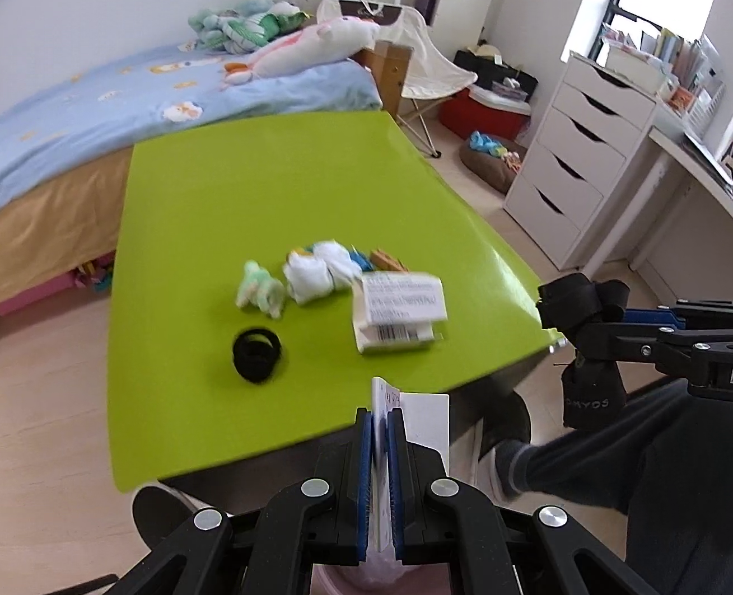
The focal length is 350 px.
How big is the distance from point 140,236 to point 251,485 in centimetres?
29.9

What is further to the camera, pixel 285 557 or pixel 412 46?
pixel 412 46

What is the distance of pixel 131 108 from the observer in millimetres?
534

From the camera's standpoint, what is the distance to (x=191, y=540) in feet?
0.175

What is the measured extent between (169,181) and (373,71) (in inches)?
19.56

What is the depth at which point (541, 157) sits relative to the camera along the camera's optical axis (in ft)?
3.296

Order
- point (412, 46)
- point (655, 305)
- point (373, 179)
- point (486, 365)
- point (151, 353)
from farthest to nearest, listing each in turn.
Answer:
point (412, 46), point (655, 305), point (373, 179), point (486, 365), point (151, 353)

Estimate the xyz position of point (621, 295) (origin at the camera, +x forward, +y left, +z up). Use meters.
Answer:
(0.143, -0.131, 0.005)

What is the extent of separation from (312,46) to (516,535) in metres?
0.841

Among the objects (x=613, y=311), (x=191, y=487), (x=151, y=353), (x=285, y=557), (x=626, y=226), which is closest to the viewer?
(x=285, y=557)

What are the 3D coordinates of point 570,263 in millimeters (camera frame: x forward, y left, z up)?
(1048, -704, 136)

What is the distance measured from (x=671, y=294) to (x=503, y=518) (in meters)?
1.612

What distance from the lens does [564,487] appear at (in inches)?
13.39

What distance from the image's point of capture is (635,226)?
1008 mm

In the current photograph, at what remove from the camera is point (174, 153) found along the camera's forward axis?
18.29 inches

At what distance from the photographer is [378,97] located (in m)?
0.646

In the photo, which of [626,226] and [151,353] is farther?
[626,226]

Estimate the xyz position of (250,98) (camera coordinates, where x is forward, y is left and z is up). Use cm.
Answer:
(56.5, 22.6, 39.2)

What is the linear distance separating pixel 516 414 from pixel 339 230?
0.516 m

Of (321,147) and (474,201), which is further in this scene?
(474,201)

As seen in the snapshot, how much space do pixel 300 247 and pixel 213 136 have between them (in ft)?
1.113

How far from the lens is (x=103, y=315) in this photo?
2.258 ft

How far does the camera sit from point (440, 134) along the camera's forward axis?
165.4cm
